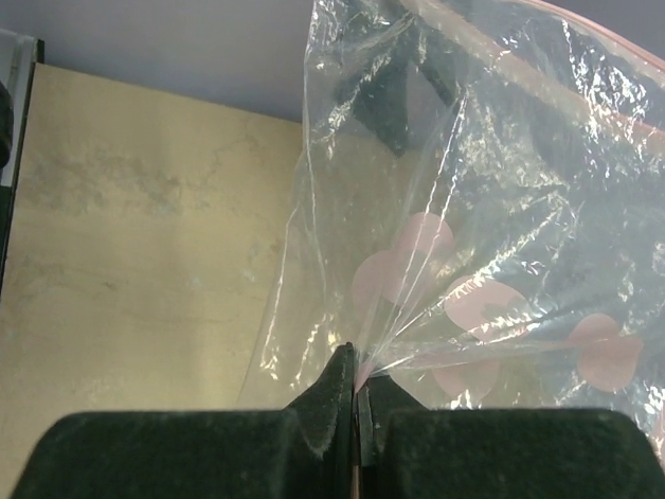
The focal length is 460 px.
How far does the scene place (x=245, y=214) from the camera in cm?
64.7

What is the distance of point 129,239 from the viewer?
1.796 feet

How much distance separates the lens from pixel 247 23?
2.279 ft

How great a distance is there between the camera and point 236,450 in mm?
32

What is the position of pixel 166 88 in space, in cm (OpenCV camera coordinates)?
(-26.2, -25.6, 75.1)

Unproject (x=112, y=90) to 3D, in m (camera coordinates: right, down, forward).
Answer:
(-0.311, -0.226, 0.674)

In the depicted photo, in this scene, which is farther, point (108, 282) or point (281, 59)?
point (281, 59)

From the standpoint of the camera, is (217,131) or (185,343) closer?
(185,343)

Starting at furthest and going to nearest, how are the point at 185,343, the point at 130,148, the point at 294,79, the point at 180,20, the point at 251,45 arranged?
the point at 294,79, the point at 251,45, the point at 180,20, the point at 130,148, the point at 185,343

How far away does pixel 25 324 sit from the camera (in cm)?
44.8

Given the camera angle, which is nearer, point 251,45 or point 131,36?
point 131,36

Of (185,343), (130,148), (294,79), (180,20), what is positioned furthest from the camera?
(294,79)

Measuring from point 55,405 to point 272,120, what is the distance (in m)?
0.545

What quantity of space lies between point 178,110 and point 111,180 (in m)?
0.181

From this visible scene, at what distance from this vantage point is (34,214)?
0.516 meters

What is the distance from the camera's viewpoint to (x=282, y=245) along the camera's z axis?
64.7 centimetres

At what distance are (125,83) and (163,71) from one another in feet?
0.201

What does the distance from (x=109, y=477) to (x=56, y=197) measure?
59.3 cm

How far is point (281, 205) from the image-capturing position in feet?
2.263

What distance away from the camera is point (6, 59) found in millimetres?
619

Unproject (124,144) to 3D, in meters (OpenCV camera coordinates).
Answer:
(-0.274, -0.138, 0.626)

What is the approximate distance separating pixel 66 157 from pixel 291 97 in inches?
15.04

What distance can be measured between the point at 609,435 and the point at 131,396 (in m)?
0.487
